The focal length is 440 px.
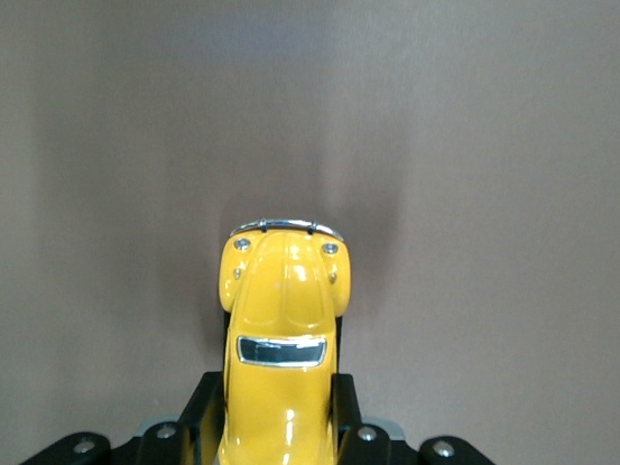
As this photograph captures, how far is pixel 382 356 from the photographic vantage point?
6.88 inches

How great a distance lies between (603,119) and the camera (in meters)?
0.166

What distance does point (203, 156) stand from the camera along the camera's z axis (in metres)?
0.161

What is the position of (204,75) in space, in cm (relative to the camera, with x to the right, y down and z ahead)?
(-3.8, -5.7, 15.7)

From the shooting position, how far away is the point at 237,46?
0.512 ft

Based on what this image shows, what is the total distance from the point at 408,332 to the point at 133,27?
153 millimetres

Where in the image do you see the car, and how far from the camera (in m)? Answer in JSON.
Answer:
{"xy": [281, 351], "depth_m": 0.141}

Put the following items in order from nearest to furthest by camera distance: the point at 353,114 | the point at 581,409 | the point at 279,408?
the point at 279,408 < the point at 353,114 < the point at 581,409

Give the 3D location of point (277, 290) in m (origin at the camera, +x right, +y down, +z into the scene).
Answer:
(-0.011, 0.019, 0.145)

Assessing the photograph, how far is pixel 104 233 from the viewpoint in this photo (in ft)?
0.533

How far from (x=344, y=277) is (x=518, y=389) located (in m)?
0.094

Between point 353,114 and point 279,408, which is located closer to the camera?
point 279,408

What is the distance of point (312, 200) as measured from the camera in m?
0.165

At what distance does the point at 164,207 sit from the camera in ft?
0.532

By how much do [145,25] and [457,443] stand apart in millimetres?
165

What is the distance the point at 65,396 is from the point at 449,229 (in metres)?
0.165

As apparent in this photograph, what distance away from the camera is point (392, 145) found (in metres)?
0.164

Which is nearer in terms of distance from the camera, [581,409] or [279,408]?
[279,408]
